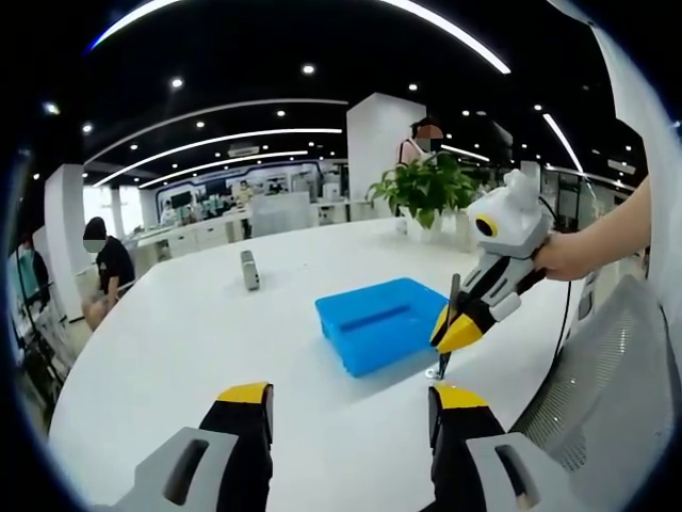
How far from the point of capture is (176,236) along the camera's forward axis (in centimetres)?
198.1

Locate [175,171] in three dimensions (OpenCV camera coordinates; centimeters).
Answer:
(-430.5, -256.9, 367.0)

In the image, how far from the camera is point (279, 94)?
8.082 ft

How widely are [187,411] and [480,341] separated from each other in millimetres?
406

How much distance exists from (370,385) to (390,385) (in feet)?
0.076

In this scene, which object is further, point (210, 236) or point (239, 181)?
point (239, 181)

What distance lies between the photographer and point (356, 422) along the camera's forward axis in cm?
19.0

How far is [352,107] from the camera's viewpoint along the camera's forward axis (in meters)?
3.137

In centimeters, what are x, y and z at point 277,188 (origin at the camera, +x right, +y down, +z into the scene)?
(-173.9, -203.8, 462.8)

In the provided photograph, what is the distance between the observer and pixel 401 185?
721mm

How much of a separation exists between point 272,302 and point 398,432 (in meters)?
0.341

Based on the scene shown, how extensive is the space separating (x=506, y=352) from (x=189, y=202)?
5.737 m

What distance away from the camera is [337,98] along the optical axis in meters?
2.850

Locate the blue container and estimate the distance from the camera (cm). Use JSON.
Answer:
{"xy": [378, 320], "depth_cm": 35.2}

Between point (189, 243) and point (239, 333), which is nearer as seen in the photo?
point (239, 333)

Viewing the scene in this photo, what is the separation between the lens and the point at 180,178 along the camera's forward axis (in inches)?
150.06

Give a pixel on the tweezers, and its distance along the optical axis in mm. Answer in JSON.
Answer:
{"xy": [454, 291], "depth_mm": 214}

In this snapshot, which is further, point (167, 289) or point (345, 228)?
point (345, 228)

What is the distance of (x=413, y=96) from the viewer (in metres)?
2.650
